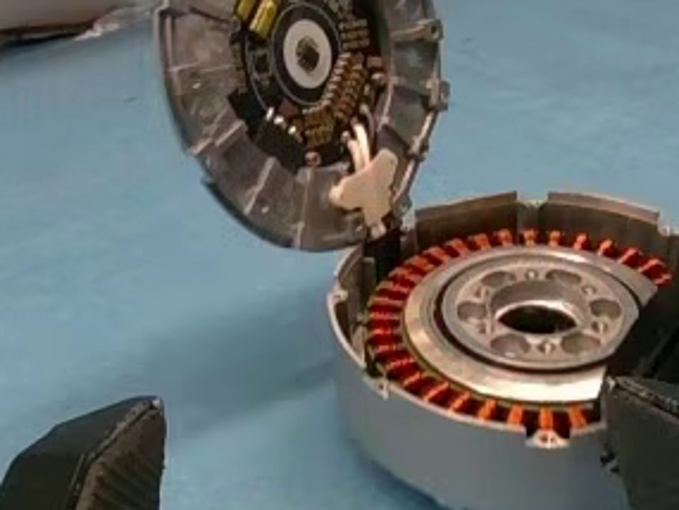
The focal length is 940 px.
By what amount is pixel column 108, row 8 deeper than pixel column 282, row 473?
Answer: Taking pixel column 282, row 473 as the reference, pixel column 108, row 8 is farther away by 33.0 cm.
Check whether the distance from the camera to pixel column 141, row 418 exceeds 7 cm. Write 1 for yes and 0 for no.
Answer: 1
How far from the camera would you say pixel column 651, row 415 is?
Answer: In this image, the depth of pixel column 651, row 415 is roughly 10.0 cm.
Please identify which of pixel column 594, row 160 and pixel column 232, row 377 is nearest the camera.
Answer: Of pixel column 594, row 160 and pixel column 232, row 377, the one in front from the camera's view is pixel column 232, row 377.
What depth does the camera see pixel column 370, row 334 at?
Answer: From the viewpoint of this photo, pixel column 370, row 334 is 20.3 cm away.
